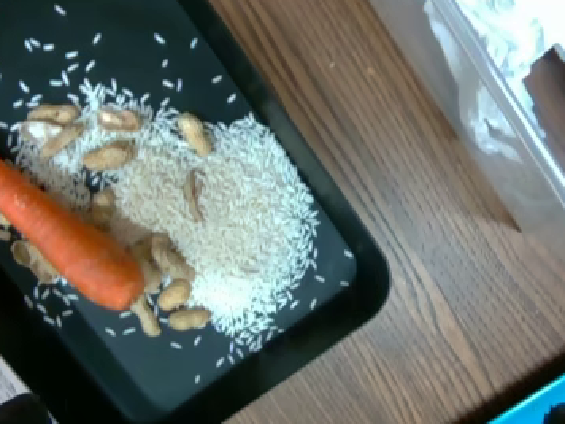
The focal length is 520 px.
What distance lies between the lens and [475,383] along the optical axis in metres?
0.312

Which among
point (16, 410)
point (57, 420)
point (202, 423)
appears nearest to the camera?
point (16, 410)

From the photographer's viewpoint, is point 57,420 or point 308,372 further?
point 308,372

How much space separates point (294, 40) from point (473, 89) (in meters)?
0.102

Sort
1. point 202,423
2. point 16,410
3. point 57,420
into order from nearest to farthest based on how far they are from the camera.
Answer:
point 16,410, point 57,420, point 202,423

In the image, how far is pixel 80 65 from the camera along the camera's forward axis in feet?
0.942

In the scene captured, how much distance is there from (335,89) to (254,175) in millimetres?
67

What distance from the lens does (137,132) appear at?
288 millimetres

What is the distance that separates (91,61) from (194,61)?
56mm

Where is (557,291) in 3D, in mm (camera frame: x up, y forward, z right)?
(-49, 309, 170)

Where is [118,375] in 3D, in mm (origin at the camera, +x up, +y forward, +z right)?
(-97, 302, -97)

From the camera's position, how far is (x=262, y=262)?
29.6cm

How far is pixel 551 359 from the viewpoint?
31.2 centimetres

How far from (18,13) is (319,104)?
169 millimetres

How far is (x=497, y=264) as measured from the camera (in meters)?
0.307

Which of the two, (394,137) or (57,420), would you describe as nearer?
(57,420)

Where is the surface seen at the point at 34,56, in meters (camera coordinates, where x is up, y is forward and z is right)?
(0.084, 0.286, -0.134)

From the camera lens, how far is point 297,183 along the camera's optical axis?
0.294m

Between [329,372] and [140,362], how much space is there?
11.3 centimetres

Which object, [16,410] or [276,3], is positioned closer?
[16,410]

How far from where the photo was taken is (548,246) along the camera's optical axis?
30.7 cm

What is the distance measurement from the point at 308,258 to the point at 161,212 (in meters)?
0.087

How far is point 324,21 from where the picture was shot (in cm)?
29.3
